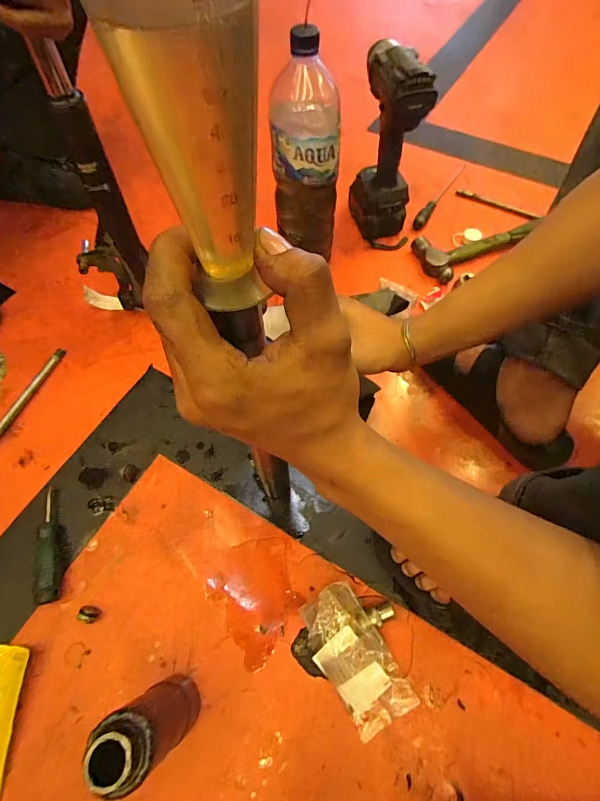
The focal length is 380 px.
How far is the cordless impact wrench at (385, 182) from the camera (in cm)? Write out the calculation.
Edges: (405, 45), (378, 249)
Real size across the view ≈ 33.2 cm
Size in pixels = √((405 - 378)² + (249 - 45)²) = 206 px
Distance from the camera = focal length × real size / size in pixels = 380 × 33.2 / 206 = 61.2 cm
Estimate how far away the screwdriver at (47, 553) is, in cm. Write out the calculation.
Edges: (52, 488), (43, 605)
Real size across the view ≈ 14.0 cm
Size in pixels = √((52 - 43)² + (605 - 488)²) = 117 px
Distance from the camera = focal length × real size / size in pixels = 380 × 14.0 / 117 = 45.5 cm
